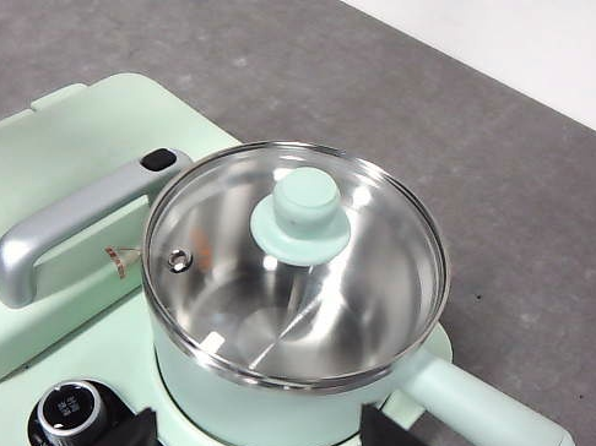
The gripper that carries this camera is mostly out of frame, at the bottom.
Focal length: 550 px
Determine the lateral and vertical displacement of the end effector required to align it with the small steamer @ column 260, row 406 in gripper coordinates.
0.1 centimeters to the right, 7.2 centimeters down
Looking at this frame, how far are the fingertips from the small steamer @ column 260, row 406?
13.9 centimeters
